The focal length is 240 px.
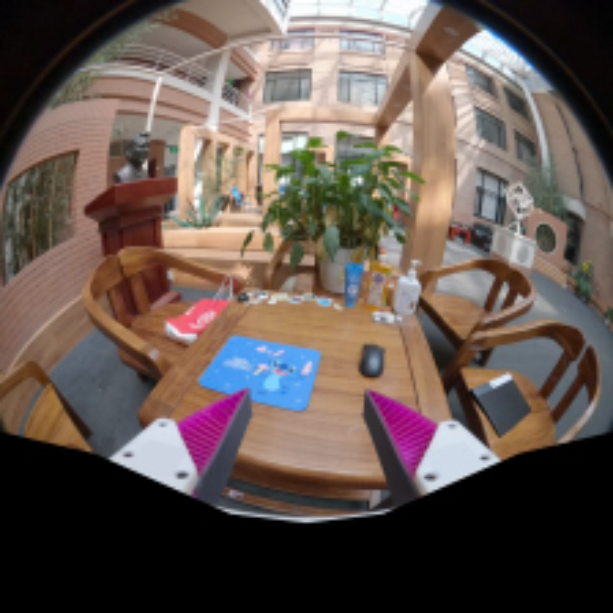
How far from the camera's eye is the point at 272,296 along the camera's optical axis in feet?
2.988

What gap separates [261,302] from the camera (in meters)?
0.870

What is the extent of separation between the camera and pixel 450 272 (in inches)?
54.33

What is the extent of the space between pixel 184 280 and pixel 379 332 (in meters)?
2.199

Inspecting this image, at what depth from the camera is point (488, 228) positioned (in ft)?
16.952

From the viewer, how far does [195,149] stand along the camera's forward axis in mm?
4399

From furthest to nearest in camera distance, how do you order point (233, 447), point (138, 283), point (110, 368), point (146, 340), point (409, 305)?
point (110, 368) > point (138, 283) > point (146, 340) > point (409, 305) > point (233, 447)

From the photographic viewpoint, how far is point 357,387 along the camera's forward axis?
52.7cm

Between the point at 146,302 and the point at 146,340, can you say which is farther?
the point at 146,302

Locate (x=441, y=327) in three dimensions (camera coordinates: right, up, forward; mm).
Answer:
(747, -117, 1171)

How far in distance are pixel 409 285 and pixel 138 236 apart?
173.4 centimetres

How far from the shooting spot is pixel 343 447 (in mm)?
386

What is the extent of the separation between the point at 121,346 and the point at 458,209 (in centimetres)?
825.2

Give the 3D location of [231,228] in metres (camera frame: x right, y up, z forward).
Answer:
(-0.875, 0.896, 2.584)

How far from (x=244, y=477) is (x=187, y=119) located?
263.10 inches

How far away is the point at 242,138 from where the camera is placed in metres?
5.942

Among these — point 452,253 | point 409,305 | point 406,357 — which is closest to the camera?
point 406,357

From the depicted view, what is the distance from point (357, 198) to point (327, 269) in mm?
415

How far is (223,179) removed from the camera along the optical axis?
18.877ft

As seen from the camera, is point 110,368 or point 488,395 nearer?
point 488,395

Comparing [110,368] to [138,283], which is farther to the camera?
[110,368]

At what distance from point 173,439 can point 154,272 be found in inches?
79.95

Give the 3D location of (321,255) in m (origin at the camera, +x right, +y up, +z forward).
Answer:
(0.076, 0.258, 1.221)
